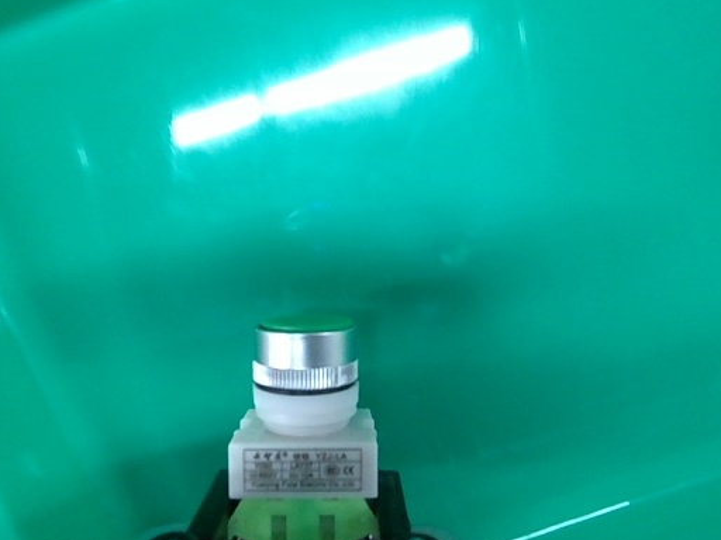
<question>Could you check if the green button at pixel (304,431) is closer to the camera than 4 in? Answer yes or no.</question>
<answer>no</answer>
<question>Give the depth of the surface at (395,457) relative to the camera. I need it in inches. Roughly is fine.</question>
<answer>7 in</answer>
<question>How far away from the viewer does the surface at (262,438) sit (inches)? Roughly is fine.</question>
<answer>5 in</answer>
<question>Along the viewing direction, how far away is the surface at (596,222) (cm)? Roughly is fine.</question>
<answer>18 cm</answer>
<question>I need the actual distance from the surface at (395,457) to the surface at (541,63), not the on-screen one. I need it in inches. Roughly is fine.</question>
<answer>5 in</answer>
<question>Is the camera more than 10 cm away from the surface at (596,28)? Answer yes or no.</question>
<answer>yes</answer>
